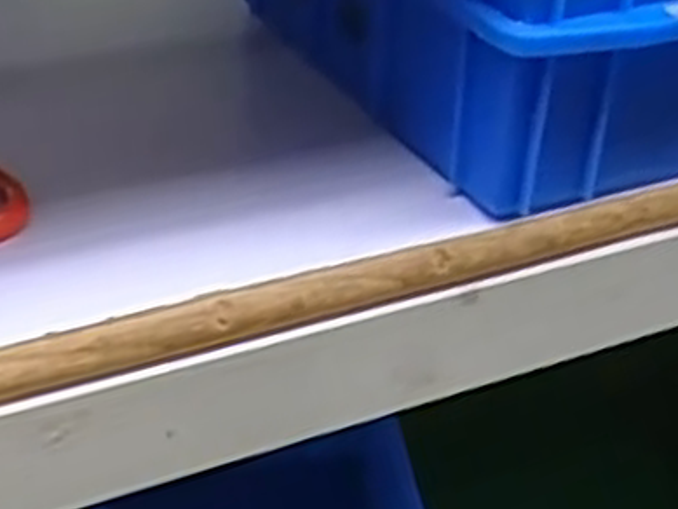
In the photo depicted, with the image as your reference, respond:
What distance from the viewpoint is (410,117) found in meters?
0.39

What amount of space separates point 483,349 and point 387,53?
0.318 ft

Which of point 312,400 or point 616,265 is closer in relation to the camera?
point 312,400

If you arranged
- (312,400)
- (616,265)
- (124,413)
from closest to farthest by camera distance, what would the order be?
(124,413) → (312,400) → (616,265)

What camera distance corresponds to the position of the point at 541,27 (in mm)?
324

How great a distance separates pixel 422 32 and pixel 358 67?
4.8cm

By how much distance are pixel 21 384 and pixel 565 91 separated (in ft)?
0.54

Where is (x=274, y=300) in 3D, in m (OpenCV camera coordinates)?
(-0.017, 0.012, 0.332)

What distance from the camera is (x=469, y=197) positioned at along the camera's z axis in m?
0.37

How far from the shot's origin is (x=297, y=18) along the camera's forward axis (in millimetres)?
447

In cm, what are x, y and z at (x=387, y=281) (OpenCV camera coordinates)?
(1.3, 0.7, 34.6)

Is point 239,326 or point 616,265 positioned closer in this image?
point 239,326

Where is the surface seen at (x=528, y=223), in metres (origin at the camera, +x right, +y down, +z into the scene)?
(0.055, -0.009, 0.364)

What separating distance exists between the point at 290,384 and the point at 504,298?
2.75 inches

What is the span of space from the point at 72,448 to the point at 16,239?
0.201ft

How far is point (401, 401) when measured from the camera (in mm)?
378

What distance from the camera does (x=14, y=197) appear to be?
349 mm

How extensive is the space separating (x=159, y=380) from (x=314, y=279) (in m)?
0.05

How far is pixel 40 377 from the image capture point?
1.008 ft

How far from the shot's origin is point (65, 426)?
31.8cm

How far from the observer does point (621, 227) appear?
0.39 meters

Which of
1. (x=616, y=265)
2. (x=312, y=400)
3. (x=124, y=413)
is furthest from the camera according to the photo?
(x=616, y=265)
